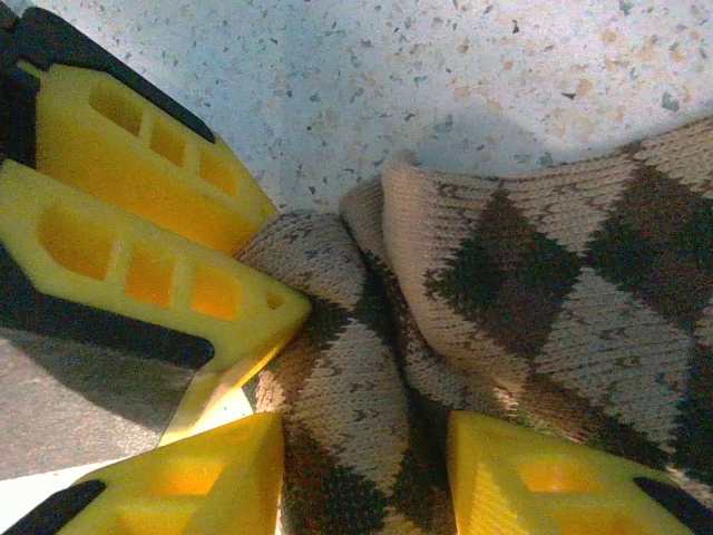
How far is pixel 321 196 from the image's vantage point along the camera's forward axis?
0.127 metres

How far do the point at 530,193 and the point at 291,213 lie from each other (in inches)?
2.04

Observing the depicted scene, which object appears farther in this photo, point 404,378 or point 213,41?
point 213,41

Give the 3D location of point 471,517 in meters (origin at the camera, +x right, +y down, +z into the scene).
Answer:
(0.020, 0.042, 0.075)

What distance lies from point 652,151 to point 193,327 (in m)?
0.093

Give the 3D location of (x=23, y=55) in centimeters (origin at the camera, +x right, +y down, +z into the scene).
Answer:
(-5.5, -3.6, 7.1)

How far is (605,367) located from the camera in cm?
8.0

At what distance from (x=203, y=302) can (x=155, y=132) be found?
38 millimetres

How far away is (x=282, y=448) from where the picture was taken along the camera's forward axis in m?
0.092

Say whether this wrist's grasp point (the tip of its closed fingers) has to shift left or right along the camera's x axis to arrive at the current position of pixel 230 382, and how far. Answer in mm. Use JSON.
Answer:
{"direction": "left", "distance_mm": 23}

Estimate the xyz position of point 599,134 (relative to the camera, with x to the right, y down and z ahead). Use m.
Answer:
(0.055, -0.031, 0.098)

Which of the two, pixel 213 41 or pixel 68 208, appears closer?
pixel 68 208

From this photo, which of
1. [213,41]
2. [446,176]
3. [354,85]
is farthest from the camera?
[213,41]

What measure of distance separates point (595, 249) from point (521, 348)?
0.025m

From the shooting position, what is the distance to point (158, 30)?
0.152m

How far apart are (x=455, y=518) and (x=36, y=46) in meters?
0.118

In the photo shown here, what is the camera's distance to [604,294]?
0.084 m

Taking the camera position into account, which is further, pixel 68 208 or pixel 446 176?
pixel 446 176

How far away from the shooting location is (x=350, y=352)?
3.55 inches

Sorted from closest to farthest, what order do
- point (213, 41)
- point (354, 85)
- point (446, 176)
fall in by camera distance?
point (446, 176) < point (354, 85) < point (213, 41)

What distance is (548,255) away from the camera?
0.287ft

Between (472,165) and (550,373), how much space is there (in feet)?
0.178

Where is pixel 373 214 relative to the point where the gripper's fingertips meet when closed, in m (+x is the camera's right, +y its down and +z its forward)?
(0.002, -0.048, 0.009)

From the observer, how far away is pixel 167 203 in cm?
8.8

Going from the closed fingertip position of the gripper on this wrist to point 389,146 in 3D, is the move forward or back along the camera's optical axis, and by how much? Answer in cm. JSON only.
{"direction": "forward", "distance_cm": 2.5}

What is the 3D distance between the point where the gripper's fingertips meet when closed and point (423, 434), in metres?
0.013

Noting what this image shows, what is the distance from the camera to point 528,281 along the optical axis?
0.284ft
